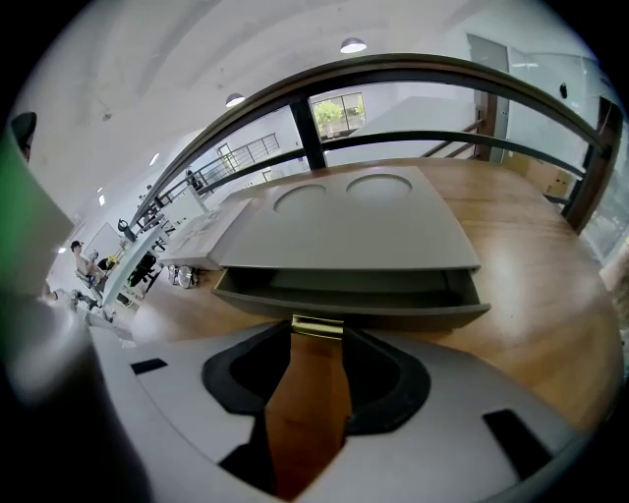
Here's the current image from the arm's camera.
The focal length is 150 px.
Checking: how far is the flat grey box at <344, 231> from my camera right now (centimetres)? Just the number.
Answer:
13.8
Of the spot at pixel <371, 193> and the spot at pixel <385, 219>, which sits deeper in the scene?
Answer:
spot at pixel <371, 193>
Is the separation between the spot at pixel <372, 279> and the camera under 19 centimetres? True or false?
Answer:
true
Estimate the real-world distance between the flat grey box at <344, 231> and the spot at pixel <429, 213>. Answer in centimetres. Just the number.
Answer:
8.6
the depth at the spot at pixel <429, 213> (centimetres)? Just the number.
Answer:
11.9
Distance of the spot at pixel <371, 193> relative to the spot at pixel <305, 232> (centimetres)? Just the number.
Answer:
9.6
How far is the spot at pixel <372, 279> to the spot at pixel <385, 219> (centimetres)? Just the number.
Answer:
5.9
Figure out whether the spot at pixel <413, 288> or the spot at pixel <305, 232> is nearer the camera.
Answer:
spot at pixel <413, 288>
